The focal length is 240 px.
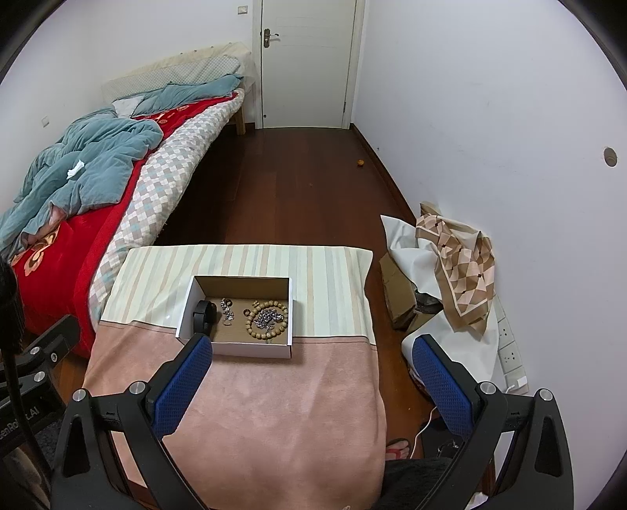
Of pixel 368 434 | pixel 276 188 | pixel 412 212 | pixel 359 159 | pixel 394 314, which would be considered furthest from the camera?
pixel 359 159

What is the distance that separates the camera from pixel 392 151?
1.380m

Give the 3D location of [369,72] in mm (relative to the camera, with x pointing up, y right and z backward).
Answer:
(1568, 465, -1454)

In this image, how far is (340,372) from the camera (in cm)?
37.8

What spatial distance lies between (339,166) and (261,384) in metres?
1.606

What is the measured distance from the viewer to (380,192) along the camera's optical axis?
148.6 centimetres

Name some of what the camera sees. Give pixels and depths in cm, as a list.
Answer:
- power strip [510,353]: 54.9 cm

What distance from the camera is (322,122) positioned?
210.6 centimetres

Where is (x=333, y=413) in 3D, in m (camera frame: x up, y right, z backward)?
(-0.234, 0.034, -0.334)

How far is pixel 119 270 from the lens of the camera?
18.25 inches

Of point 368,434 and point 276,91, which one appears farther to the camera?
point 276,91

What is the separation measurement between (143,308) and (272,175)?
4.339 feet

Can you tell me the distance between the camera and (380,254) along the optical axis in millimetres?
1162

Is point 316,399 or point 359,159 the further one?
point 359,159

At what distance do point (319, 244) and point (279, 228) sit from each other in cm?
22.4

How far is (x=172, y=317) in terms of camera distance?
0.413m

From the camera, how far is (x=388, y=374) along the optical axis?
2.587 feet

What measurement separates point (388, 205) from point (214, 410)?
1.392m
